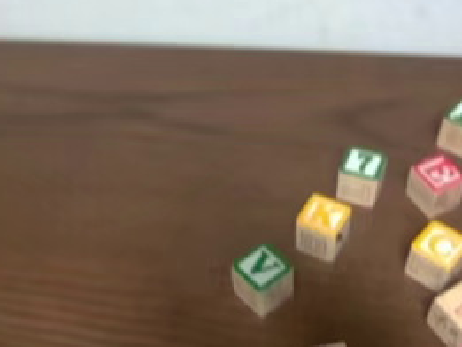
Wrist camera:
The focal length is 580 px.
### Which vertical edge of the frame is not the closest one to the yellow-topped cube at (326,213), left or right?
Left.

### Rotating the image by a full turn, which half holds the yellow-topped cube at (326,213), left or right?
Right.

